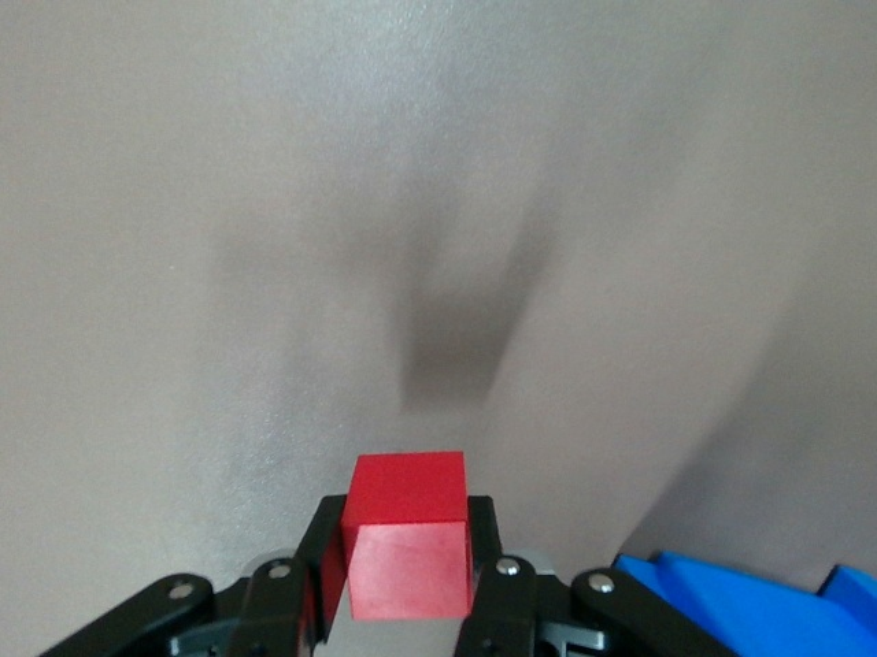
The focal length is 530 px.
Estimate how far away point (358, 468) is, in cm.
16.4
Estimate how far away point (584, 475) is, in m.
0.242
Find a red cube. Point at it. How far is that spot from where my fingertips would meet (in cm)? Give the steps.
Where the fingertips would meet: pixel (406, 523), depth ~ 16.4 cm
Red cube: pixel (406, 534), depth ~ 14.0 cm
Forward = object depth - fingertip depth = 14.0 - 16.4 = -2.4 cm
Right of the fingertips ~ 0.1 cm
Down from the fingertips ~ -0.6 cm
Distance = sqrt(forward**2 + right**2 + down**2) = sqrt((-2.4)**2 + 0.1**2 + (-0.6)**2) = 2.5 cm
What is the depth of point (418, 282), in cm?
21.2
